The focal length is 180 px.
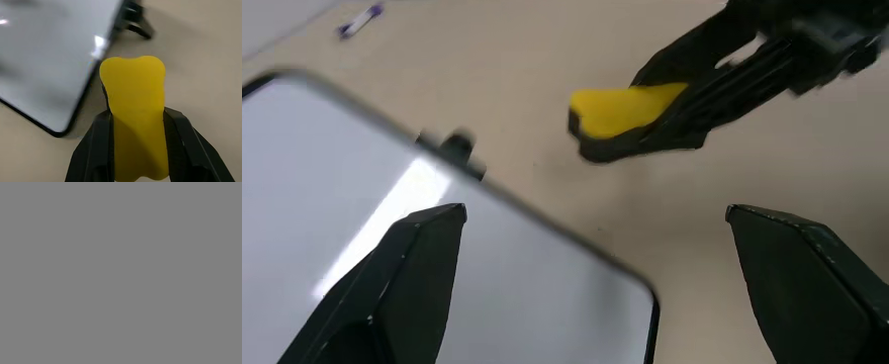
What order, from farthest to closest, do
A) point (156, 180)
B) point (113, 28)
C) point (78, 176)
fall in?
1. point (113, 28)
2. point (156, 180)
3. point (78, 176)

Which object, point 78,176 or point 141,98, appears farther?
point 141,98

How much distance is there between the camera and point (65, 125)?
0.557ft

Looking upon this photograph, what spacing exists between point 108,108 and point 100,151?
0.039 meters

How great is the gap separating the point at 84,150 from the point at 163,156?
0.042m

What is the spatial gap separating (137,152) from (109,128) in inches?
0.92

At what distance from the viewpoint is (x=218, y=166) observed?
6.2cm

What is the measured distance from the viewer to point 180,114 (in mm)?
86

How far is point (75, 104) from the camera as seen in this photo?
16.8 centimetres

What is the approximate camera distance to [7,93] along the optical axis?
18.3 centimetres

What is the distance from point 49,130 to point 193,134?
0.142 metres

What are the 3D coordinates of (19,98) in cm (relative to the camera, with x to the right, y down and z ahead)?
(-10.2, 0.7, 18.0)

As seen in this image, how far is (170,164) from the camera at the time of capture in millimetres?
83

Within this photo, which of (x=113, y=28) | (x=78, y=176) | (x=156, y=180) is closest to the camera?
(x=78, y=176)

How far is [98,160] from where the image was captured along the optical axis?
0.201ft

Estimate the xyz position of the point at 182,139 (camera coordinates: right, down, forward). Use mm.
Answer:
(23, 18, 68)

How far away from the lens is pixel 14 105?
0.181 metres

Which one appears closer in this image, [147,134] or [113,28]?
[147,134]

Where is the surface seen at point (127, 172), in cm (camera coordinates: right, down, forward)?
(0.3, 4.0, 8.7)

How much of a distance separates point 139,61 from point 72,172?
0.214ft

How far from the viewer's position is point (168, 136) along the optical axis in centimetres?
8.6

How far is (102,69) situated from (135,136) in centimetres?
3.9
